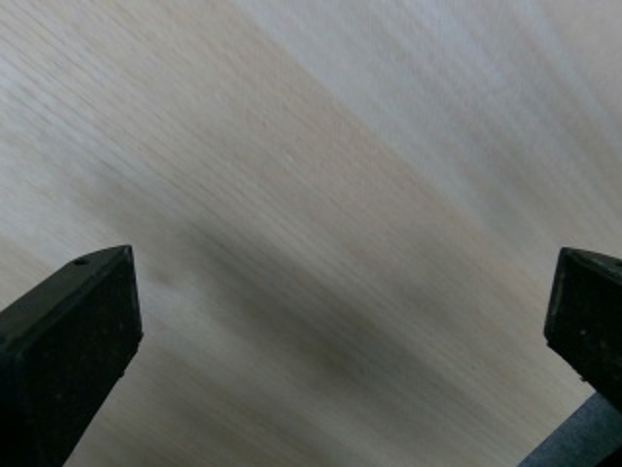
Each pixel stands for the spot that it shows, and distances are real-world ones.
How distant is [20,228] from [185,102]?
52mm

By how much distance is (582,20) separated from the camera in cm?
10.6

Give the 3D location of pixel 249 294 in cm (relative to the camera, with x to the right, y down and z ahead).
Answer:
(-1.6, 1.6, 11.2)

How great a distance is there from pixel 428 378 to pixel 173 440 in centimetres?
7.4

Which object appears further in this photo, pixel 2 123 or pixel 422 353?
pixel 422 353

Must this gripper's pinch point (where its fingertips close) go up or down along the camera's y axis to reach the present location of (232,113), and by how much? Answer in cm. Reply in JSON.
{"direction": "up", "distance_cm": 3.6}

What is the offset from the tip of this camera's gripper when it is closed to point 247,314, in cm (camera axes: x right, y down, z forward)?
(-2.3, 1.5, 0.1)

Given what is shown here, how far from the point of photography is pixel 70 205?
0.339 feet

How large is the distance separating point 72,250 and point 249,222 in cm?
4.6

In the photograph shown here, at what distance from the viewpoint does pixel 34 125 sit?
9.9 cm

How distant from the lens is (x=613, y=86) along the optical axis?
0.362 feet

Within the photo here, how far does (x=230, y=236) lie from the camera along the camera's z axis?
109 mm

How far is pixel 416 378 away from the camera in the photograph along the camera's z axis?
121mm

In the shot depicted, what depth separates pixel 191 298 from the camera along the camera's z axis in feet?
0.363

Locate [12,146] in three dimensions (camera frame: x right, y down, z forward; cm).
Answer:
(-7.2, -2.1, 10.0)

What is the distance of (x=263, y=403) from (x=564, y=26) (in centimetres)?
12.7

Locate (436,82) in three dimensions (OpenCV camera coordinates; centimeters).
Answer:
(3.1, -3.8, 10.6)

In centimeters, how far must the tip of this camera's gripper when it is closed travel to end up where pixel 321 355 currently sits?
2.8

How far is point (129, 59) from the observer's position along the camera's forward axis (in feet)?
0.322

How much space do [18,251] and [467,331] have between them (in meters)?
0.121

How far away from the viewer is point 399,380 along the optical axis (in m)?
0.121

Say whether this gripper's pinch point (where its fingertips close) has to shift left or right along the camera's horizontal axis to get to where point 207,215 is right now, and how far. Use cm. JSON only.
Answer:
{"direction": "left", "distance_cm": 3.3}
